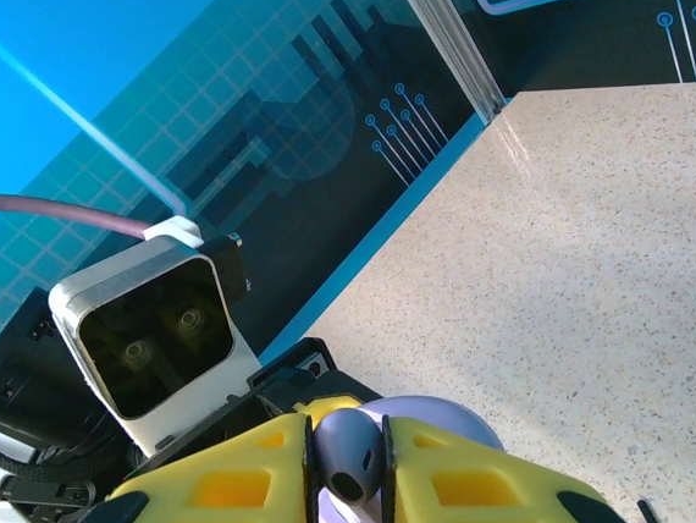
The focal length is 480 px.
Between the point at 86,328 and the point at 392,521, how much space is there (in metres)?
0.092

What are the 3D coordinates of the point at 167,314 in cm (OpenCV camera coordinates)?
(-5.3, 1.5, 13.9)

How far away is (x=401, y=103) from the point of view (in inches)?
31.42

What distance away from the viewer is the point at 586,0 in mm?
592

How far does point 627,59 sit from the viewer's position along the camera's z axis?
0.613m

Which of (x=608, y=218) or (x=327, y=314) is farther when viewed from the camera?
(x=327, y=314)

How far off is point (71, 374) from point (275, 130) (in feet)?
1.866

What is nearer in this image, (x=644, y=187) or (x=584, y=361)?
(x=584, y=361)

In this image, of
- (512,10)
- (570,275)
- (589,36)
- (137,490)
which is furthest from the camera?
(512,10)

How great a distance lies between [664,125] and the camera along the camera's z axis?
0.552 meters

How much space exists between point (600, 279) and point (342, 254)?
1.422 ft

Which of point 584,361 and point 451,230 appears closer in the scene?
point 584,361

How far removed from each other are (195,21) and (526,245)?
0.515 meters

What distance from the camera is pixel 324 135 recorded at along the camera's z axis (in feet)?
2.466

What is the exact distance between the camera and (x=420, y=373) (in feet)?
1.770

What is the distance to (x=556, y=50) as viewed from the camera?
0.686 metres

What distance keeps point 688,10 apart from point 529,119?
23.9 centimetres

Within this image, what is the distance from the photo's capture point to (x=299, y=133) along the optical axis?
0.732 meters

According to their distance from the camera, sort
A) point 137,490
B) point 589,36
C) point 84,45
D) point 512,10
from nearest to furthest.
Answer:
point 137,490
point 84,45
point 589,36
point 512,10

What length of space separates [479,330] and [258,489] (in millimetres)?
487

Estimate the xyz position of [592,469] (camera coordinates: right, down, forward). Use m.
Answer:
(0.190, 0.162, 0.369)

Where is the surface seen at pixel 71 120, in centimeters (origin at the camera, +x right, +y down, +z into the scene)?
(-34.8, -17.7, 59.3)

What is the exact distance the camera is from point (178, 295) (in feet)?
0.456
